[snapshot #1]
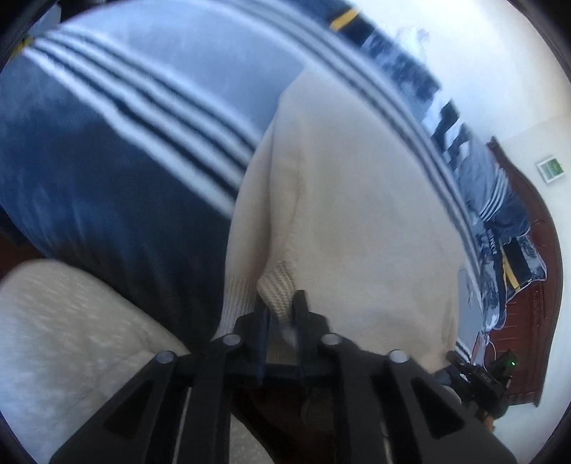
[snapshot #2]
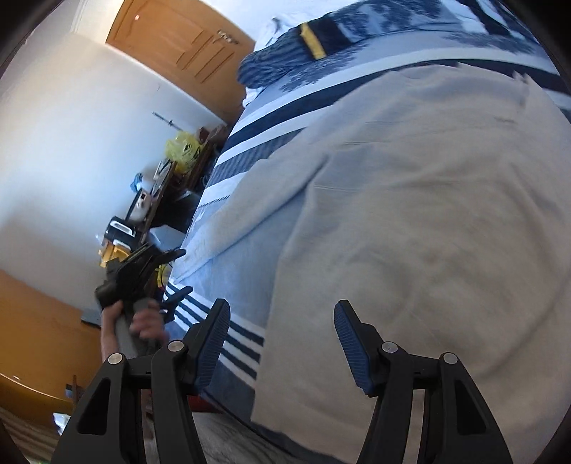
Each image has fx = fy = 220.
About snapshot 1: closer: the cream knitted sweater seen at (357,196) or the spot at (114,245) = spot at (114,245)
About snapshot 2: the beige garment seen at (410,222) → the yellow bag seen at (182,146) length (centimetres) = 155.7
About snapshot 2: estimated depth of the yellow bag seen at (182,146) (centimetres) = 133.1
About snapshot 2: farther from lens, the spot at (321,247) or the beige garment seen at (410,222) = spot at (321,247)
